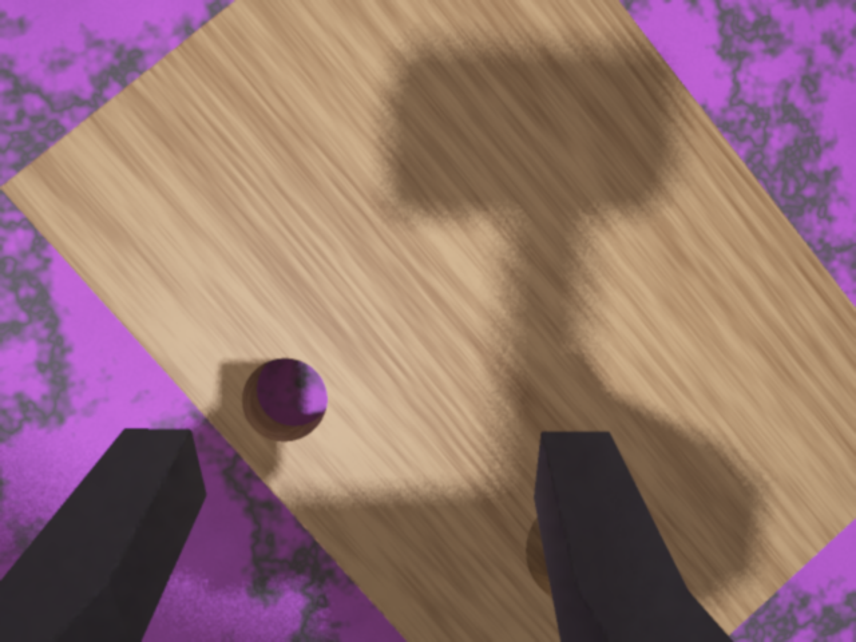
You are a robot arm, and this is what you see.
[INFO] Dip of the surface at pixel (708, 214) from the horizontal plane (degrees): 0
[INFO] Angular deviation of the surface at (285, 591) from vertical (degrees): 90
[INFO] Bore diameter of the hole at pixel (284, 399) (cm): 1.7
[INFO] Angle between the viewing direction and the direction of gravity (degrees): 6
